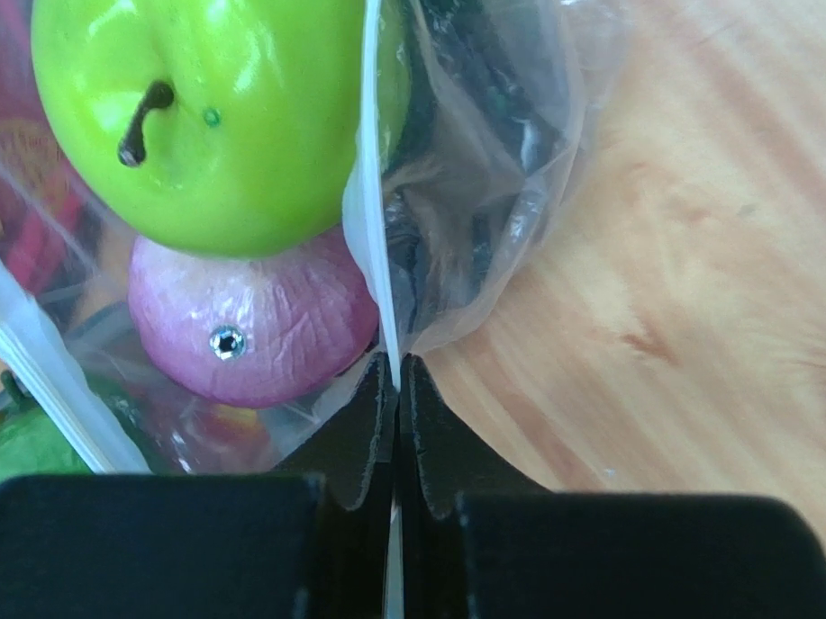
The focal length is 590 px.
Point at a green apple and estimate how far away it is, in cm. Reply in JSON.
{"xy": [197, 62], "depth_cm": 11.7}
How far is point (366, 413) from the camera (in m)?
0.10
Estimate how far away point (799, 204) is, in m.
0.20
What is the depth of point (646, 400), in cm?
23.9
